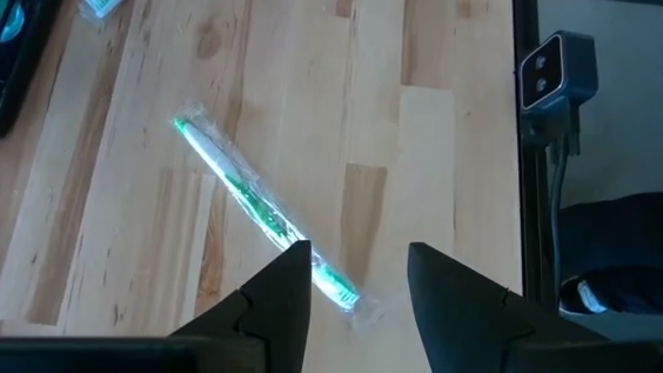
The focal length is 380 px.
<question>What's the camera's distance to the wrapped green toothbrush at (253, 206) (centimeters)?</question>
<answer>26.3 cm</answer>
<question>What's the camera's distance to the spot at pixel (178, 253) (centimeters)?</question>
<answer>25.8 cm</answer>
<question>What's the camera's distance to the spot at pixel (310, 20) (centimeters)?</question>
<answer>31.4 cm</answer>
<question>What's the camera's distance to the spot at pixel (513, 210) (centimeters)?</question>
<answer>28.4 cm</answer>
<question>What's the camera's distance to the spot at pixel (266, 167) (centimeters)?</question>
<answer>27.9 cm</answer>
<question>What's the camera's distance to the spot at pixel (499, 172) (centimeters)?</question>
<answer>29.2 cm</answer>
